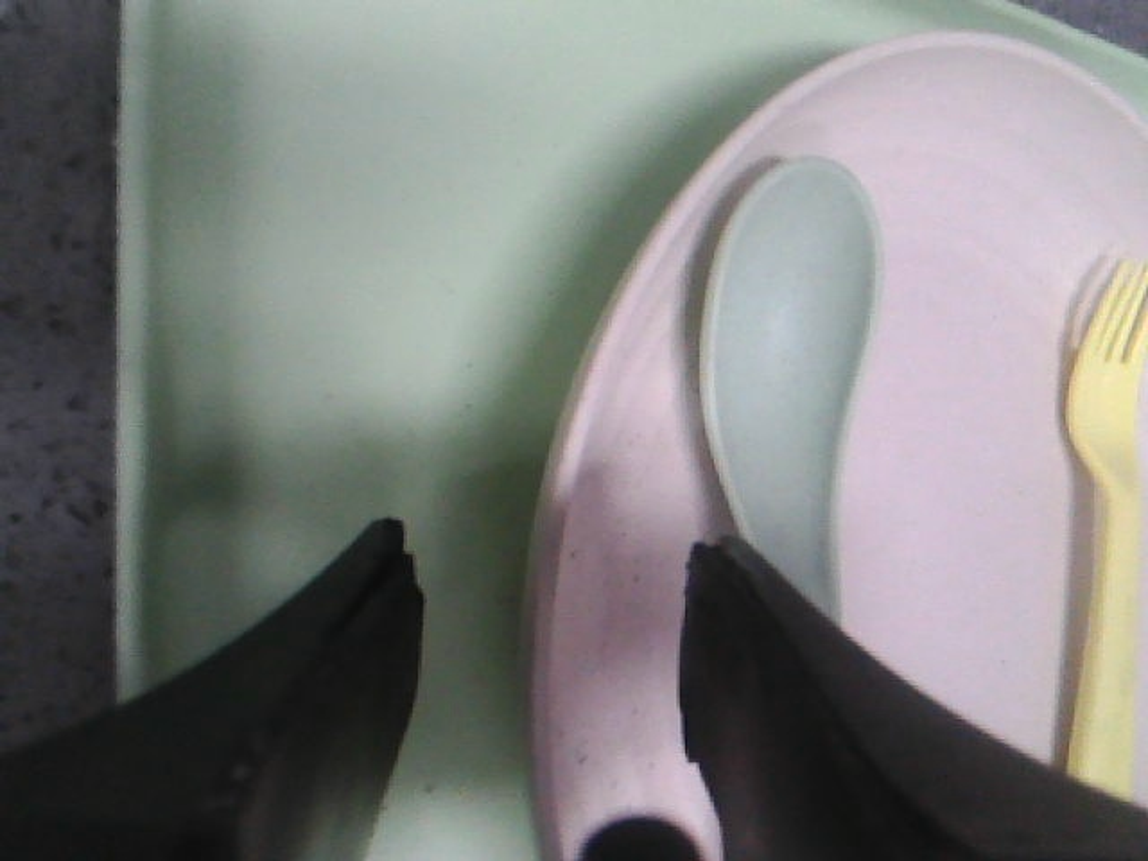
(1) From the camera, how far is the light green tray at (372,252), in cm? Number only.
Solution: 13.4
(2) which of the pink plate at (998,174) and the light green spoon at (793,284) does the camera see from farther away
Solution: pink plate
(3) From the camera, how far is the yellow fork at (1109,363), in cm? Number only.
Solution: 22.3
